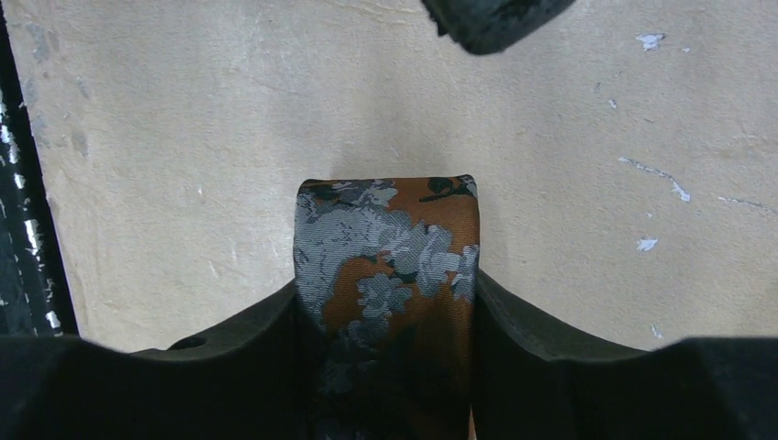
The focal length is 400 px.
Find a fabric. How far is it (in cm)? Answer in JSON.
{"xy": [387, 247], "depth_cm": 10.3}
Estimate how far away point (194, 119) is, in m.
0.145
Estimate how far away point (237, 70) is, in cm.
14.1
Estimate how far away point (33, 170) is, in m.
0.152
